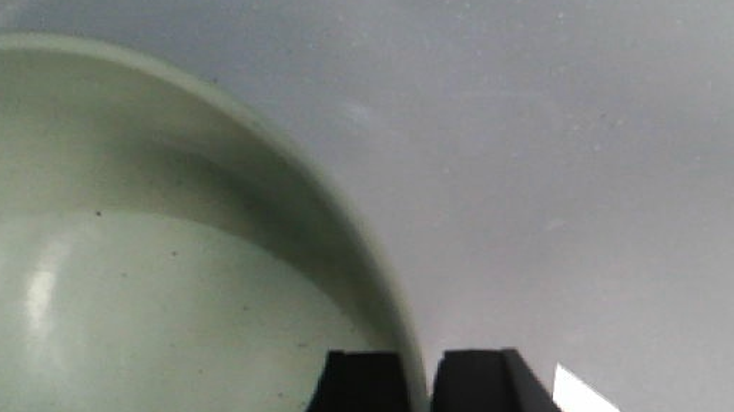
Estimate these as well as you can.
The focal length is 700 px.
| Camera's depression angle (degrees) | 79 |
